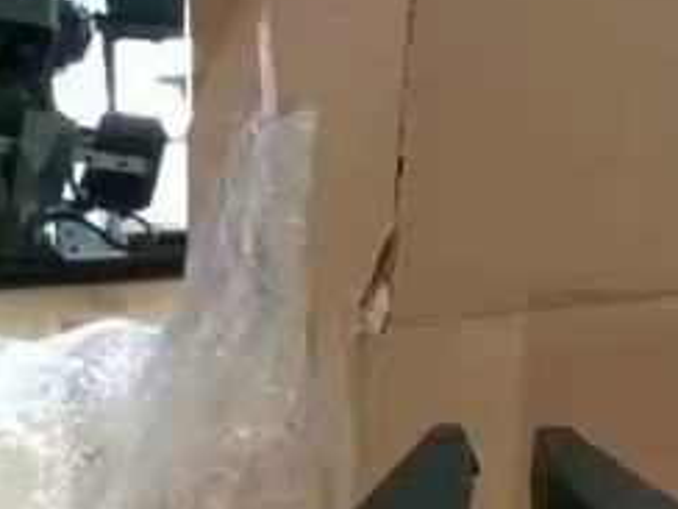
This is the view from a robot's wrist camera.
Q: How far into the scene is the surface at (671, 388), counting from the camera?
A: Around 20.3 cm.
Q: does the surface at (548, 198) sit further than 40 cm away from the lens
A: No.
Q: How far back from the lens is the surface at (615, 43)?
A: Around 17.2 cm.
Q: Estimate how far from the lens the surface at (659, 157) is.
A: Around 18.3 cm.
Q: I'd like to know the distance between the surface at (665, 134) and the surface at (676, 290).
A: Around 3.6 cm.
